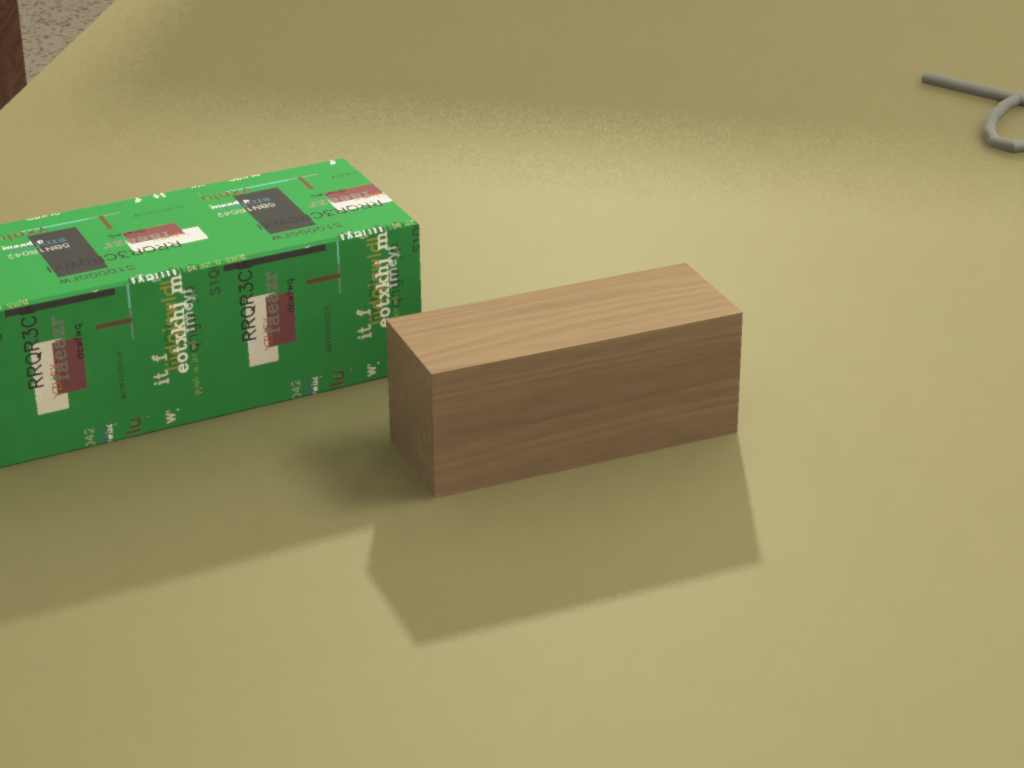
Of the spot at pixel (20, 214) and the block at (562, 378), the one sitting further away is the spot at pixel (20, 214).
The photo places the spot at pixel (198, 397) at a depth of 22.2 inches.
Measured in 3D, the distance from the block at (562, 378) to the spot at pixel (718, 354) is 1.6 inches.
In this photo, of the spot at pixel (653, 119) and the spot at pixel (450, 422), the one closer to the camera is the spot at pixel (450, 422).
